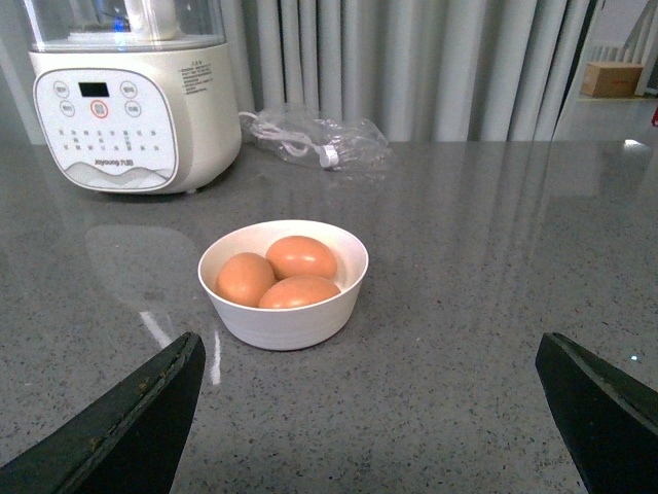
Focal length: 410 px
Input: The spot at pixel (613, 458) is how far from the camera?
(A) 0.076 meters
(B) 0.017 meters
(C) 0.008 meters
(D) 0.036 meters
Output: (A) 0.076 meters
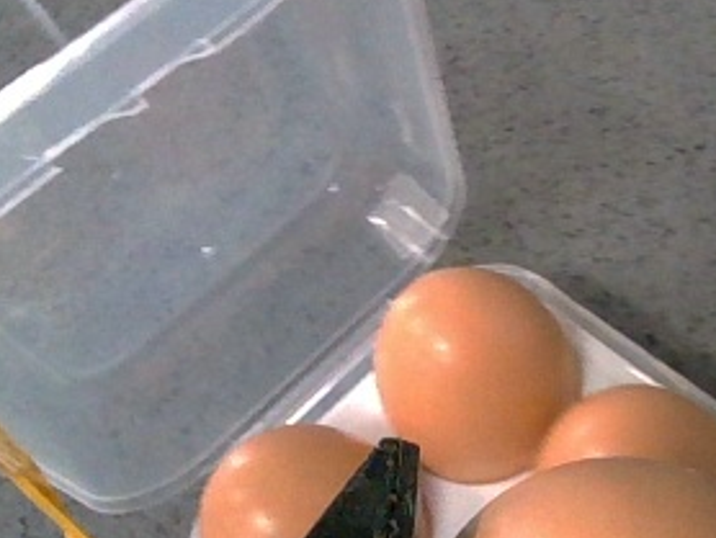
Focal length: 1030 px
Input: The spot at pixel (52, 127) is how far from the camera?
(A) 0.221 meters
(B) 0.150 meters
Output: (B) 0.150 meters
